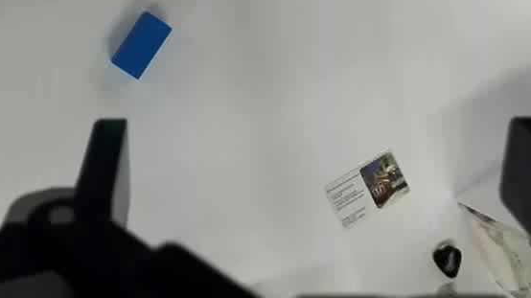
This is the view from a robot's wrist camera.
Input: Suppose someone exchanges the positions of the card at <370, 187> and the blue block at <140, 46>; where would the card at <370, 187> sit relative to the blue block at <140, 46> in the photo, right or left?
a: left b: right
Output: a
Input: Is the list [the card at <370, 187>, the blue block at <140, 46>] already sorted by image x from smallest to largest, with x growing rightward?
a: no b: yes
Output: a
